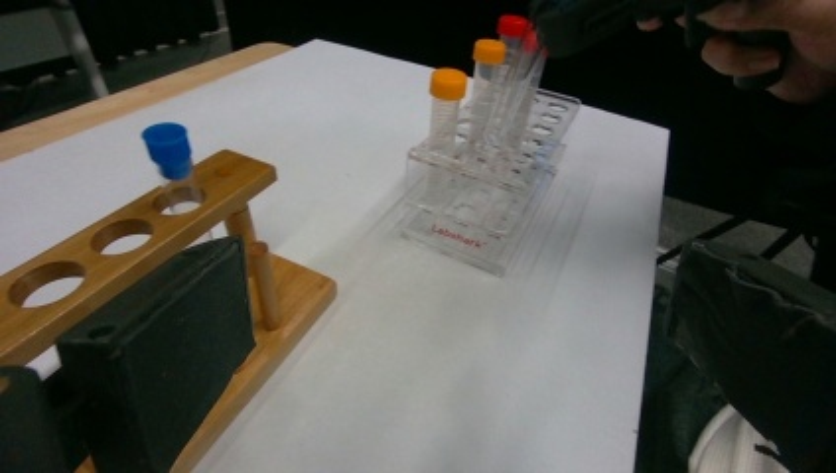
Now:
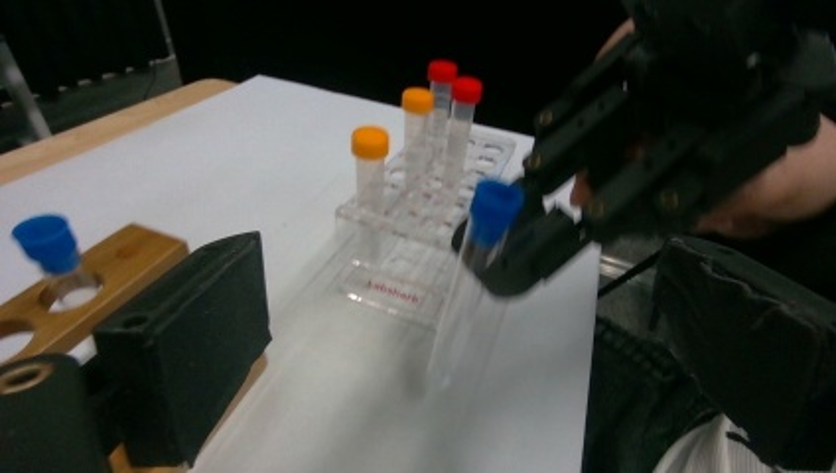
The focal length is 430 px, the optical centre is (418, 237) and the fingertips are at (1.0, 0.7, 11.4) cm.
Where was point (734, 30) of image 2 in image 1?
out of view
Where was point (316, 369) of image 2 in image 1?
[379, 305]
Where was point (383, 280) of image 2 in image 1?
[447, 225]
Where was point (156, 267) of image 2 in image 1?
[247, 189]
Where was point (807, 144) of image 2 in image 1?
out of view
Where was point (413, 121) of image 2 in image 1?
[483, 71]
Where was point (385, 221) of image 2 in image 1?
[456, 164]
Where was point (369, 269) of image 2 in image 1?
[434, 213]
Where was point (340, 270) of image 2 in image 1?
[405, 215]
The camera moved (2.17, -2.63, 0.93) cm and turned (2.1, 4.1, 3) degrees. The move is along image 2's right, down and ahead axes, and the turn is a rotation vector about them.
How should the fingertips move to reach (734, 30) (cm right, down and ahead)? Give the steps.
In image 1: out of view, so can't triangulate
Depth ≈ 12.9 cm
Right of the camera = (x - centre x) * depth / focal length = (734 - 418) * 12.9 / 430 = 9.5 cm
Down from the camera = (y - centre y) * depth / focal length = (30 - 237) * 12.9 / 430 = -6.2 cm
From the fingertips = (right, down, depth) - fingertips = (9.5, -6.2, 12.9) - (1.0, 0.7, 11.4) = (8.5, -6.9, 1.5) cm
If I closed now, would that point be between the fingertips? no
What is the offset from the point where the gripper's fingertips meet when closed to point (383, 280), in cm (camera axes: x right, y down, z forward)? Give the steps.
In image 1: (447, 225)
Lens distortion: small
Corrected for the turn = (447, 225) rotated by (-2.1, -4.1, -3) degrees = (416, 240)
Shift in y = 240 - 280 = -40 px
Pixels from centre = 240 - 237 = 3 px
Depth = (focal length * move down - pixels from centre * move ahead) / shift = (430 * (-2.63) - 3 * 0.93) / (-40) = (-1130.9 - 2.79) / (-40) = -1133.69 / (-40) = 28.3 cm
Right of the camera = (x - centre x) * depth / focal length = (383 - 418) * 28.3 / 430 = -2.3 cm
Down from the camera = (y - centre y) * depth / focal length = (280 - 237) * 28.3 / 430 = 2.8 cm
From the fingertips = (right, down, depth) - fingertips = (-2.3, 2.8, 28.3) - (1.0, 0.7, 11.4) = (-3.3, 2.1, 16.9) cm
If I closed now, would that point be between the fingertips? no
